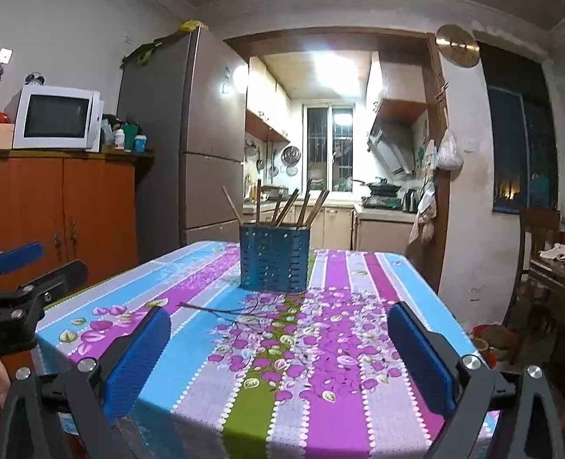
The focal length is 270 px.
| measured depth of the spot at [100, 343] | 30.2 cm. |
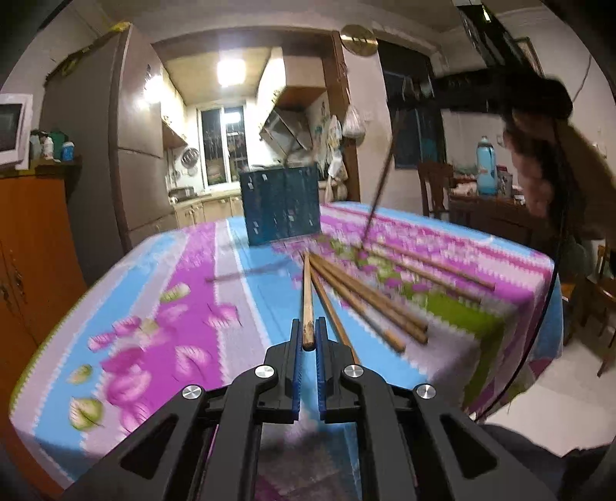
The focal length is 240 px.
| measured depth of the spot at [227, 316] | 21.4 cm. |
